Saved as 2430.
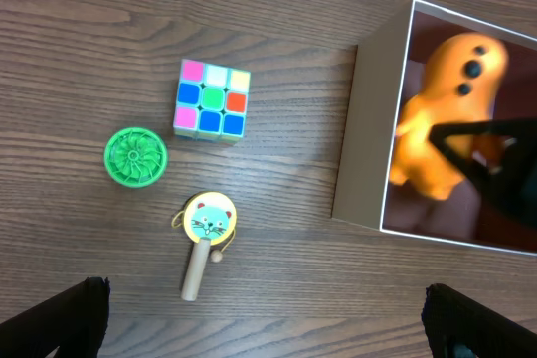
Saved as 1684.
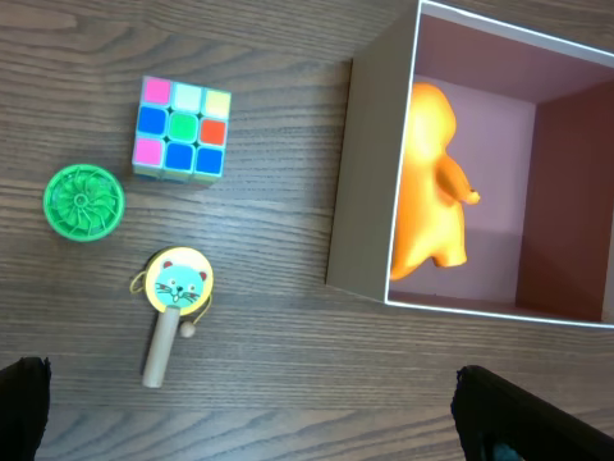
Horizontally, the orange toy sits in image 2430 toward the right.
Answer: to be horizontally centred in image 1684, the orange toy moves left.
